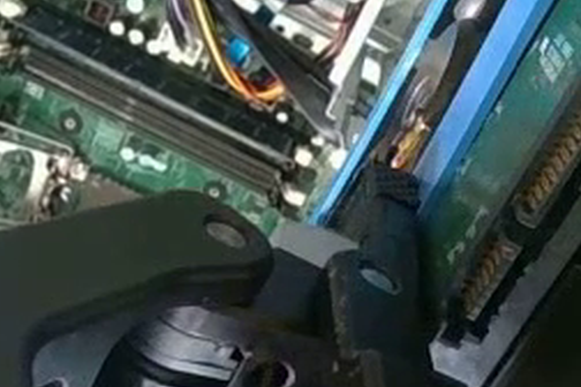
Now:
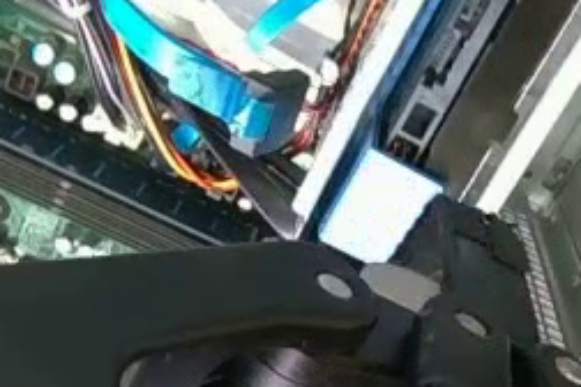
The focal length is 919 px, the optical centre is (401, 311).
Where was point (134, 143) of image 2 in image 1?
[192, 61]
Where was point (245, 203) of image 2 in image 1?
[282, 115]
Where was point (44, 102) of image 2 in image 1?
[117, 28]
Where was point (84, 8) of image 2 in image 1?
out of view
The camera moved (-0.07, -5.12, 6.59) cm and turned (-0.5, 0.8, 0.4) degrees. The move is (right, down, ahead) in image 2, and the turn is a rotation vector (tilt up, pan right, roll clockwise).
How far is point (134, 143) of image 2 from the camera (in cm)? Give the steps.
Match in image 1: (192, 61)
Lens distortion: small
Without the rotation = (192, 61) rotated by (0.5, -0.8, -0.4) degrees = (176, 53)
Disparity in y = 53 - 143 = -90 px
Pixels from centre = 53 - 311 = -258 px
Depth = (focal length * move down - pixels from centre * move ahead) / disparity = (919 * (-5.12) - (-258) * 6.59) / (-90) = (-4705.28 - (-1700.22)) / (-90) = -3005.06 / (-90) = 33.4 cm
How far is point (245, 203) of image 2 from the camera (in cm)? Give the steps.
Match in image 1: (282, 115)
Lens distortion: small
Without the rotation = (282, 115) rotated by (0.5, -0.8, -0.4) degrees = (267, 107)
Disparity in y = 107 - 203 = -96 px
Pixels from centre = 107 - 311 = -204 px
Depth = (focal length * move down - pixels from centre * move ahead) / disparity = (919 * (-5.12) - (-204) * 6.59) / (-96) = (-4705.28 - (-1344.36)) / (-96) = -3360.92 / (-96) = 35.0 cm
